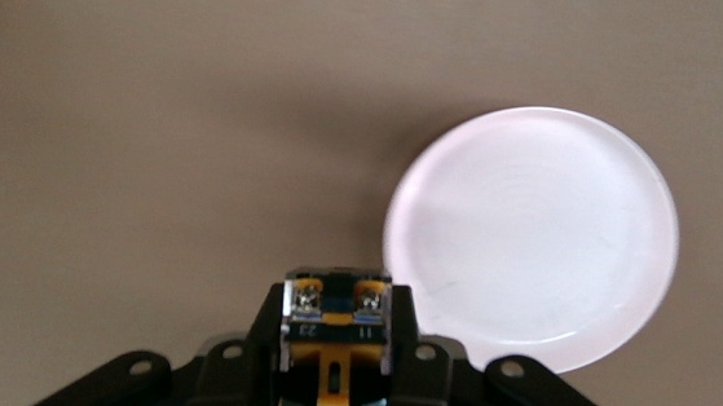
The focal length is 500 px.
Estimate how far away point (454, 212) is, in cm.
34.0
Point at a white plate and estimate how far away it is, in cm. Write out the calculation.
Pixel: (533, 228)
Endpoints: (386, 231), (677, 246)
Size in the image = √((677 − 386)² + (246 − 231)²) = 291 px
Physical size ≈ 18.8 cm
Distance from the camera = focal length × physical size / size in the image = 500 × 18.8 / 291 = 32.3 cm
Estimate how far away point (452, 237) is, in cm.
34.3
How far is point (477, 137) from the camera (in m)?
0.327
